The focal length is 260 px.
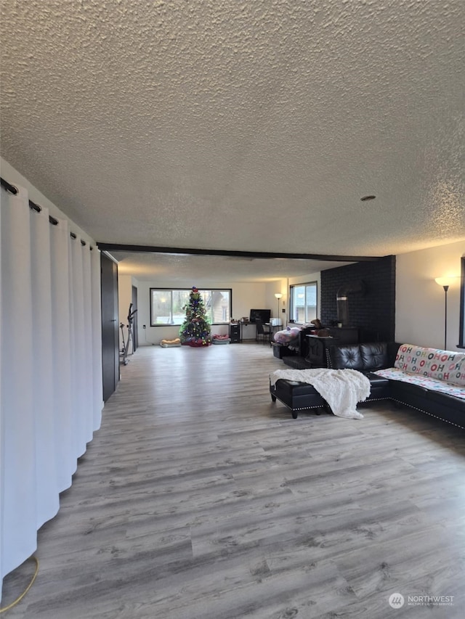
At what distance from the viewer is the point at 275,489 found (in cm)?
206

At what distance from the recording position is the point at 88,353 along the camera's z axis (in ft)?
8.86

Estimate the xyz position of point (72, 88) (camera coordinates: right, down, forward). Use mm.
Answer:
(-628, -868, 1012)

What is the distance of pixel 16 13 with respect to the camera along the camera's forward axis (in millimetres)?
739

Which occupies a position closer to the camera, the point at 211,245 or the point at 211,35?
the point at 211,35

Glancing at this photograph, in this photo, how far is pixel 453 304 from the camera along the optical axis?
3.91 m

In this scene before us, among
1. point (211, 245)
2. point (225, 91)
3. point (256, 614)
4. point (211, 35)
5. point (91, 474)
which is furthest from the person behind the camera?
point (211, 245)

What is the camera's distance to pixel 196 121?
47.8 inches

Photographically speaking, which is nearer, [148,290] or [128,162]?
[128,162]

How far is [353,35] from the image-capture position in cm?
82

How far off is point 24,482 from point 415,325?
5.38 meters

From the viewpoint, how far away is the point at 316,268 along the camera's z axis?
6.66 meters

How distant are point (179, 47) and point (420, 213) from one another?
105 inches

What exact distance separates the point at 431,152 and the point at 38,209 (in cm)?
244

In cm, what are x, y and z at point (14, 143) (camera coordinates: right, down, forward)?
(-117, -89, 138)

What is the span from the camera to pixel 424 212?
2535 millimetres

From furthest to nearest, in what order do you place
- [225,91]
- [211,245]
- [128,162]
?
[211,245] > [128,162] > [225,91]

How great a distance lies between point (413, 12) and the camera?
76cm

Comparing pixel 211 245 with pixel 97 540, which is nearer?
pixel 97 540

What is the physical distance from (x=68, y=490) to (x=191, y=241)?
2983mm

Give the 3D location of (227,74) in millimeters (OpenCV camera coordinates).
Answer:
(-18, -875, 959)

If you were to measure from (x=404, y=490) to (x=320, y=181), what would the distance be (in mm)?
2457

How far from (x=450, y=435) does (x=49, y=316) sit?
4.09 meters
